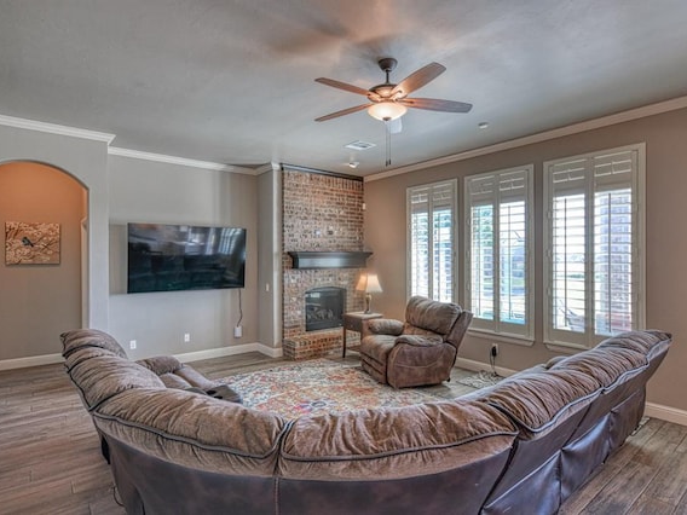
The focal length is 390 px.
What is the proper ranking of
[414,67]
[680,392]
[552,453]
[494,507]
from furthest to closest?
1. [680,392]
2. [414,67]
3. [552,453]
4. [494,507]

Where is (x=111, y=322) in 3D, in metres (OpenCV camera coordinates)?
(-2.98, 0.83, 5.04)

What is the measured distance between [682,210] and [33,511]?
5398 mm

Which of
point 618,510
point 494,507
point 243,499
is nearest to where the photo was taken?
point 243,499

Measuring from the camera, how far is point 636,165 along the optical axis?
3806mm

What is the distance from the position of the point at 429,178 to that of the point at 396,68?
3.04 metres

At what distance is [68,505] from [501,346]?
4484mm

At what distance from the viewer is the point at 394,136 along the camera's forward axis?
4553 mm

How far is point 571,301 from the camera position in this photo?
425cm

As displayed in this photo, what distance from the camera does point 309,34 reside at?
2453mm

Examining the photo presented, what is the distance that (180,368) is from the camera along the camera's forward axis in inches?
133

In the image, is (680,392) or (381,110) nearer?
(381,110)

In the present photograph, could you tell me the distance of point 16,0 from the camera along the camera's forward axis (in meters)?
2.12

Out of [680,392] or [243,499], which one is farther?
[680,392]

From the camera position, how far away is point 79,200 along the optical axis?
5730 millimetres

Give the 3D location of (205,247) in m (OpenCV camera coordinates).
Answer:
(-1.98, -0.15, 5.60)

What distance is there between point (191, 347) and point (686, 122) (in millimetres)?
6227

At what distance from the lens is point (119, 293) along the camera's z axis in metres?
5.11

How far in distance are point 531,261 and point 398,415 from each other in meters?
3.85

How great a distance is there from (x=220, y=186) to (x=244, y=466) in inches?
209

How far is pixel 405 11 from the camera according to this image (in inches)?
87.6

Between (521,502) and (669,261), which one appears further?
(669,261)

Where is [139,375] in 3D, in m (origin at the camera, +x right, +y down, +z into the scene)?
(-0.99, 0.57, 1.89)
